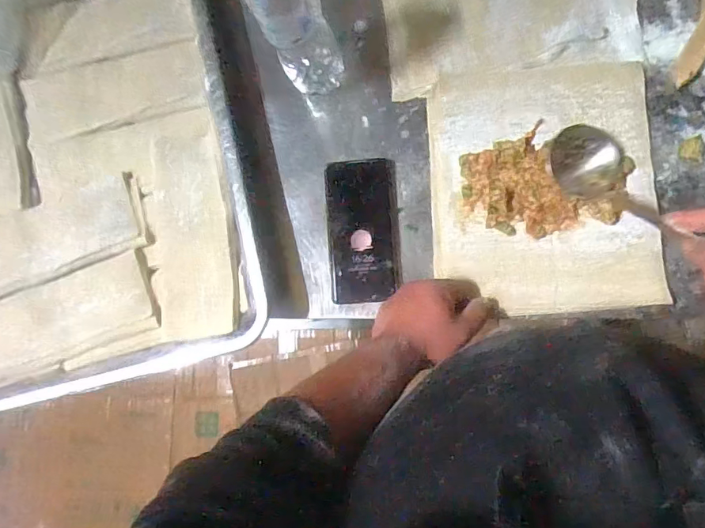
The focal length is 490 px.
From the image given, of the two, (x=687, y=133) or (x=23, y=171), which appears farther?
(x=23, y=171)

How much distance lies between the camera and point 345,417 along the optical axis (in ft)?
1.228

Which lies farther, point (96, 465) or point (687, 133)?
point (96, 465)

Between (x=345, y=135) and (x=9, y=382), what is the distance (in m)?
0.464

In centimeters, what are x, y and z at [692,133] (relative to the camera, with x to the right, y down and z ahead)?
(38.2, -14.6, 52.4)

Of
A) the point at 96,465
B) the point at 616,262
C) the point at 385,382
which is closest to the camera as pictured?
the point at 385,382

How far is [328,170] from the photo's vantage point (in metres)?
0.572

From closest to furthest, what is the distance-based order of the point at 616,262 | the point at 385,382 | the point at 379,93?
the point at 385,382, the point at 616,262, the point at 379,93

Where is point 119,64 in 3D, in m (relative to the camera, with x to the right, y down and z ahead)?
(-0.281, -0.243, 0.624)

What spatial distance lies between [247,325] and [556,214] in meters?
0.358

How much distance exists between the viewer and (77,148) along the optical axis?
62.5 centimetres

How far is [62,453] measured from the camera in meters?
1.308

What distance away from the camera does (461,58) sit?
1.858 ft

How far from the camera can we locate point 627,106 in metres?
0.534

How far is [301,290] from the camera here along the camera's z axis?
576 millimetres

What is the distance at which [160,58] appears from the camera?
0.609m

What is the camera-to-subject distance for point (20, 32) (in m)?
0.641

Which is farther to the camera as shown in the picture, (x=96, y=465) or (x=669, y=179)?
(x=96, y=465)

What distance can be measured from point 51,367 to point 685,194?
0.737m

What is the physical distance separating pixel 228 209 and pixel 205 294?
0.098 metres

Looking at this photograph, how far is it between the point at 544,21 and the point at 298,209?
14.36 inches

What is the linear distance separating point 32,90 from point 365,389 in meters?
0.576

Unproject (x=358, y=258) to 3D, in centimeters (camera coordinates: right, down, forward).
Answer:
(0.7, -0.7, 56.1)
